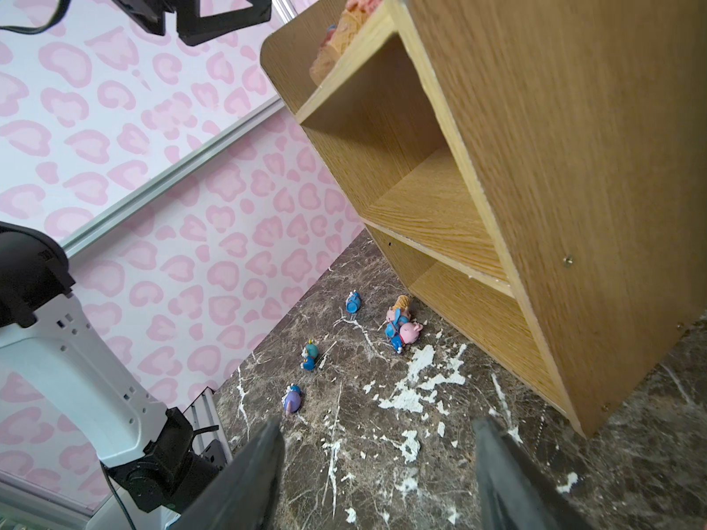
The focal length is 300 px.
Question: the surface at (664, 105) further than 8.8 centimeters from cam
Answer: yes

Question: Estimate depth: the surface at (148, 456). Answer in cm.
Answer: 38.6 centimeters

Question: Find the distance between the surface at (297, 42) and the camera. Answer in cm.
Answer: 37.4 centimeters

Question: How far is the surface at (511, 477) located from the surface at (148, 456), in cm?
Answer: 46.3 centimeters

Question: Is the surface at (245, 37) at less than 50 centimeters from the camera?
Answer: no

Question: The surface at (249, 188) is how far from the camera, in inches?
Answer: 30.8 inches

